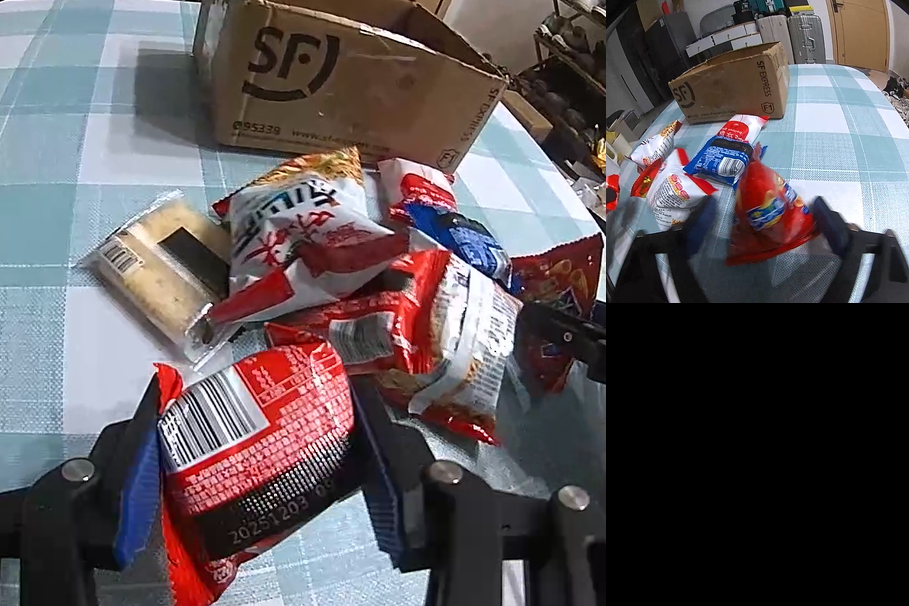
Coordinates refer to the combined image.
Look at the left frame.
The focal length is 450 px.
Prompt: From this vantage point, how far off is the spot at (x=80, y=308) (inches)?
Response: 7.5

Prompt: Along the viewing direction, how far away is the spot at (x=20, y=217) (inches)?
Response: 8.0

Prompt: Can you tell how far the cardboard SF box near (x=331, y=64) is from the camera (inches)?
Response: 9.5

Prompt: If I drew a straight line from the spot at (x=343, y=488) to the spot at (x=212, y=40), how long would it be (inches)?
Response: 11.8

Prompt: Straight-line distance, the barcode near (x=214, y=418) to the cardboard SF box near (x=331, y=64) (inches)?
Response: 8.9

Prompt: Quick one: depth of the barcode near (x=214, y=418) (inches)?
Response: 4.0

Prompt: How far back from the lens is the spot at (x=404, y=17) (inches)?
Response: 14.1

